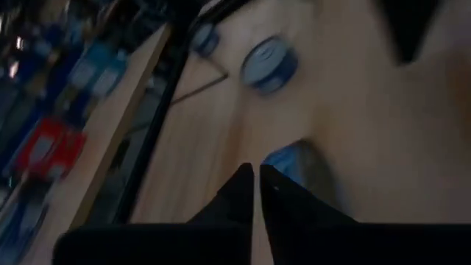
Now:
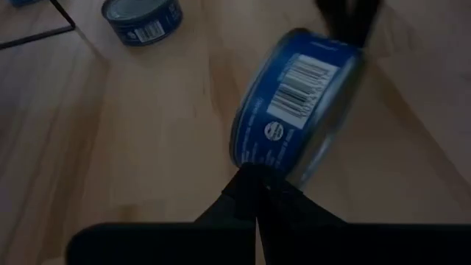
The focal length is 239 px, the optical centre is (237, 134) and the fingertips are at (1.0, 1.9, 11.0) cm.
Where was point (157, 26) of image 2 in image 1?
[277, 79]
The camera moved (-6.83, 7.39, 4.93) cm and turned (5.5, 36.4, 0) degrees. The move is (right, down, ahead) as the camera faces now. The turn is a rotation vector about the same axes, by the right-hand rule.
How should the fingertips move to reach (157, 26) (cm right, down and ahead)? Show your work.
In image 1: (277, 79)
Lens distortion: small
Without the rotation = (277, 79) rotated by (-5.5, -36.4, 0) degrees = (116, 99)
Shift in y = 99 - 26 = 73 px
Pixels from centre = 99 - 134 = -35 px
Depth = (focal length · move down - pixels from centre · move ahead) / shift = (239 · 7.39 - (-35) · 4.93) / 73 = (1766.21 - (-172.55)) / 73 = 1938.76 / 73 = 26.6 cm
Right of the camera ≈ -9.0 cm
Down from the camera ≈ -12.2 cm
From the fingertips = (right, down, depth) - fingertips = (-9.0, -12.2, 26.6) - (1.0, 1.9, 11.0) = (-10.0, -14.1, 15.6) cm
Between the fingers? no
